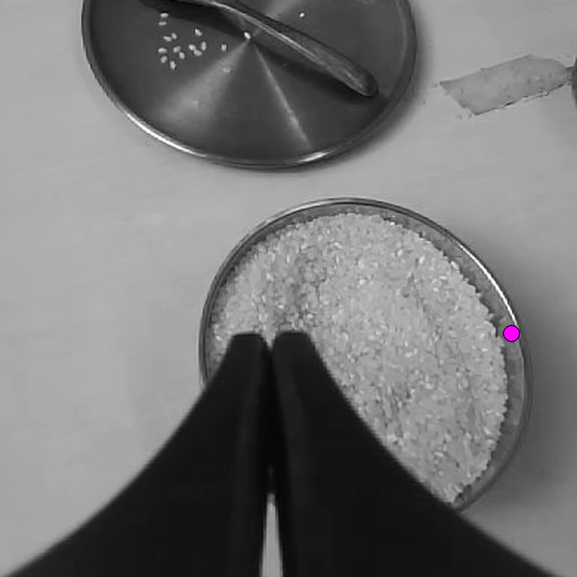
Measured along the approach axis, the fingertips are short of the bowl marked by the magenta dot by 17.5 cm.
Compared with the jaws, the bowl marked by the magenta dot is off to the right.
